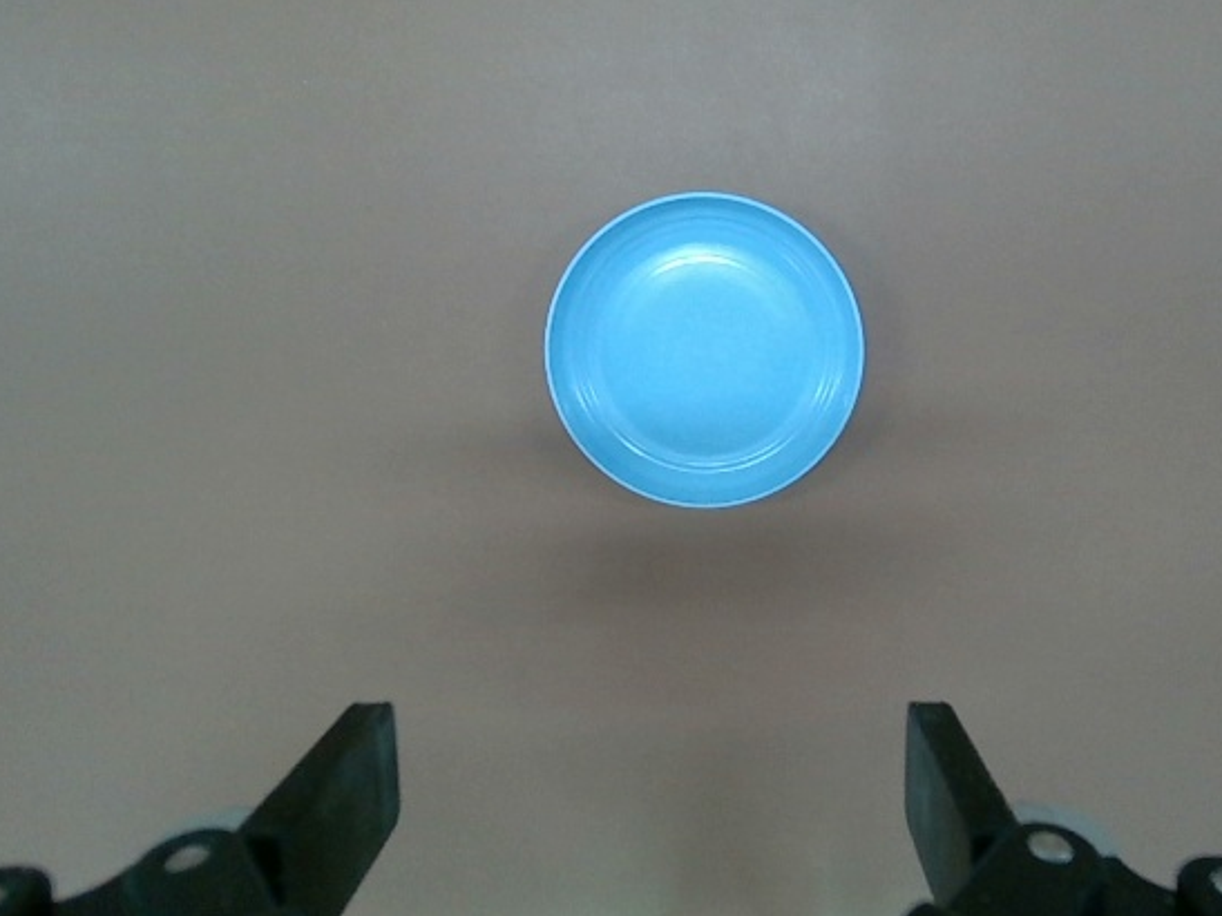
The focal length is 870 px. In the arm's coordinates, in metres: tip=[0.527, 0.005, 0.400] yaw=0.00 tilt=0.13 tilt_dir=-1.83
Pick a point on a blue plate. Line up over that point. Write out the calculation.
Blue plate: pixel (704, 345)
Spot straight below the gripper: (712, 359)
Gap right in the image ≈ -0.005 m
Gap up in the image ≈ 0.009 m
Image right, in the arm's axes = (cos(yaw), sin(yaw)) = (cos(0.00), sin(0.00)) = (1.000, 0.000)
Image up, in the arm's axes = (-sin(yaw), cos(yaw)) = (0.000, 1.000)
Move = gap right × image right + gap up × image up = -0.005 × (1.000, 0.000) + 0.009 × (0.000, 1.000) = (-0.005, 0.009) m
Target = tip + move = (0.527, 0.005) + (-0.005, 0.009) = (0.522, 0.014) m
Distance to move = √((-0.005)² + 0.009²) = 0.010 m
Lined up before the move (within 0.02 m)? 0.010 < 0.02, so yes
